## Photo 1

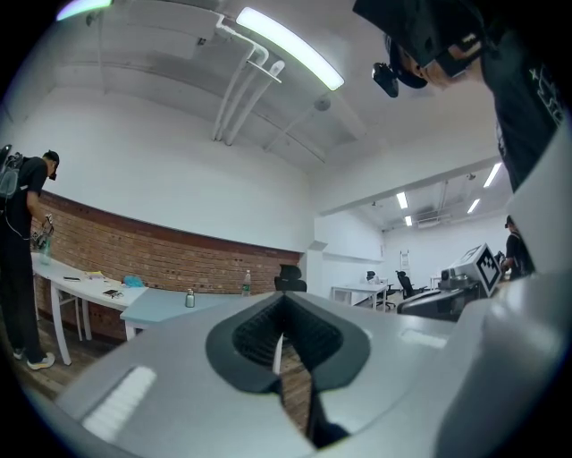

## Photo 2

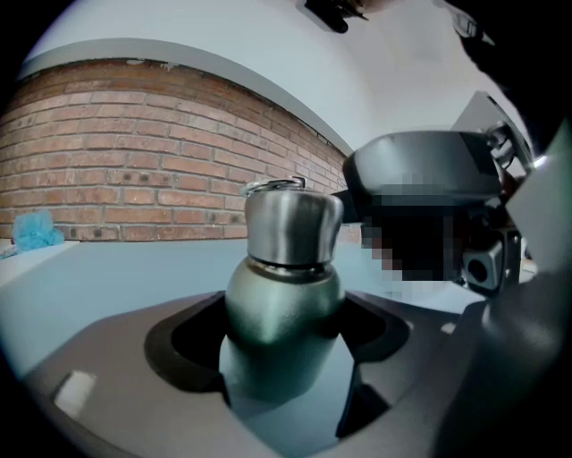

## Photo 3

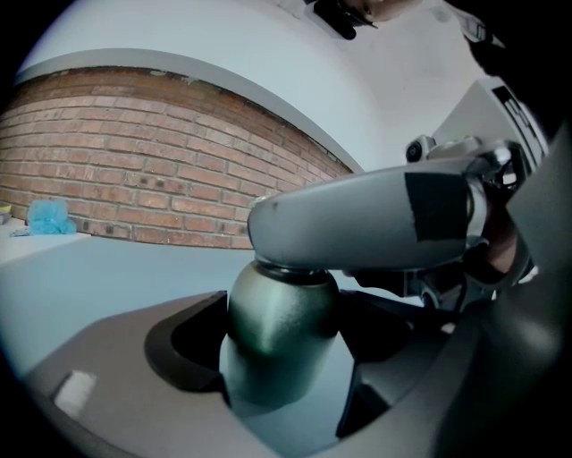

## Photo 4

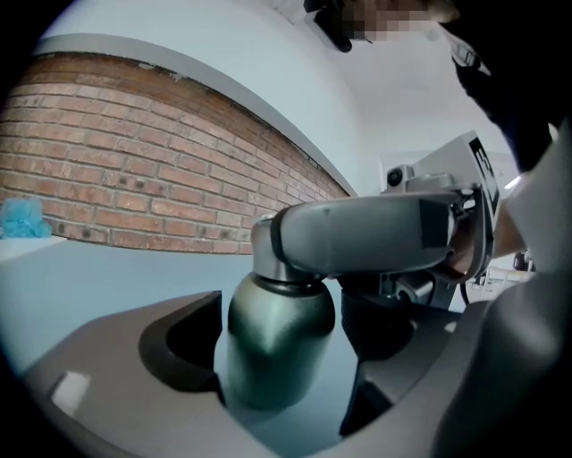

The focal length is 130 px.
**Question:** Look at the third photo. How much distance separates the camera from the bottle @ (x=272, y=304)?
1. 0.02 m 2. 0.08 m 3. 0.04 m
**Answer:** 2

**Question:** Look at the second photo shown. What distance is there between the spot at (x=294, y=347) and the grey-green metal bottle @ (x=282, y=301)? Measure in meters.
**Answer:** 0.03 m

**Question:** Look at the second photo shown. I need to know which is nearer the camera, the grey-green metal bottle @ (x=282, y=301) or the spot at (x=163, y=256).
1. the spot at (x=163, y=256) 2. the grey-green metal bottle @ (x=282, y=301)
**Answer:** 2

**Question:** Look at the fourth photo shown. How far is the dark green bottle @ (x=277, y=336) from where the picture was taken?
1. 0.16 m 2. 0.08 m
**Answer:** 2

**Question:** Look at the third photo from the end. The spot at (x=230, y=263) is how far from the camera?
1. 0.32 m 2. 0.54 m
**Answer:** 1

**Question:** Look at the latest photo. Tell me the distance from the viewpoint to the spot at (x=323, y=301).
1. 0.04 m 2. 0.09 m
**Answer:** 2

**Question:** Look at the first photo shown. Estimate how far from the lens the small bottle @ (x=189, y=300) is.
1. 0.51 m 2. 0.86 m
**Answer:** 2

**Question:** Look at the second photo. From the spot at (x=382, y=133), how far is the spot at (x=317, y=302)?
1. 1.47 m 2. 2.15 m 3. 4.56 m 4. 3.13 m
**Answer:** 2

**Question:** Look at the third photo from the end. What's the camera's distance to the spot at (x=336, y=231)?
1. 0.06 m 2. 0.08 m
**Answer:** 2

